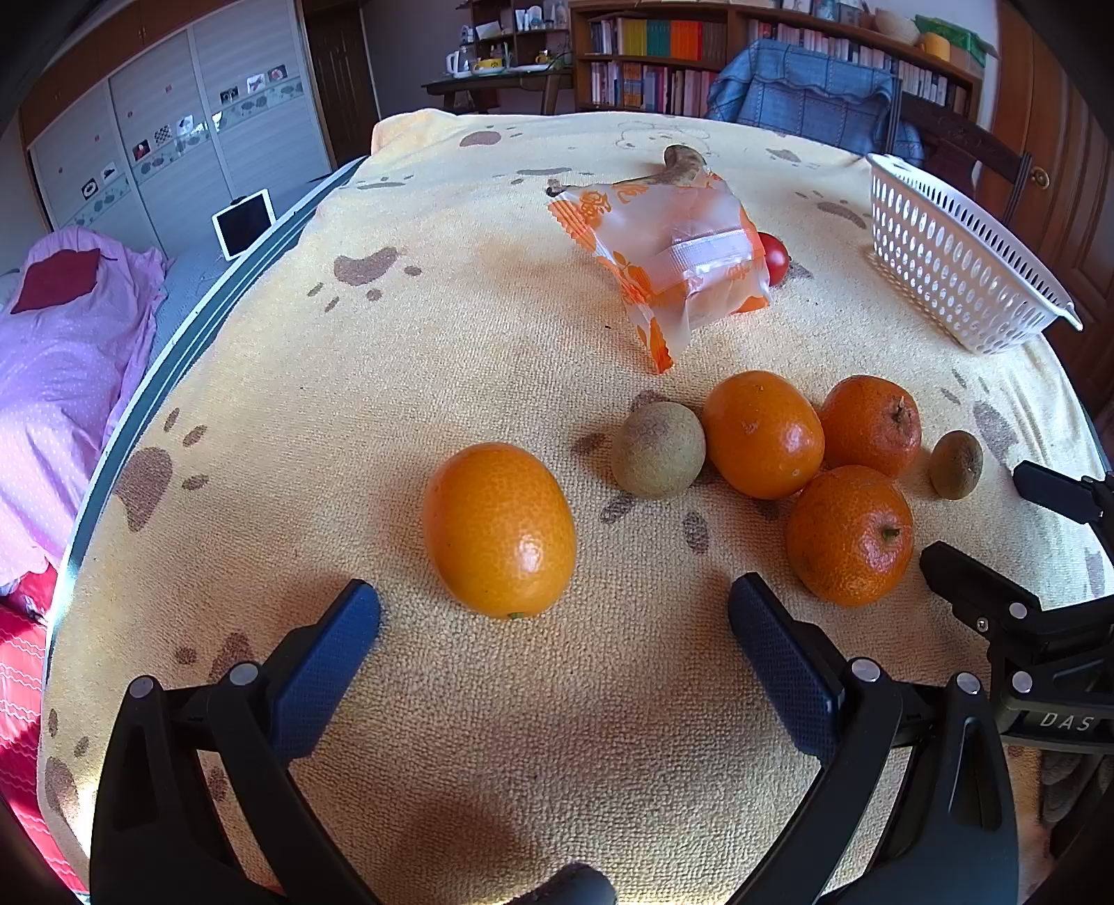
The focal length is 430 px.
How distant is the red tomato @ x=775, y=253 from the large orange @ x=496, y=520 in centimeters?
~19 centimetres

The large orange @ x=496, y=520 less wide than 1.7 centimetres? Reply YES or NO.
NO

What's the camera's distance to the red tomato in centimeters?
~17 centimetres

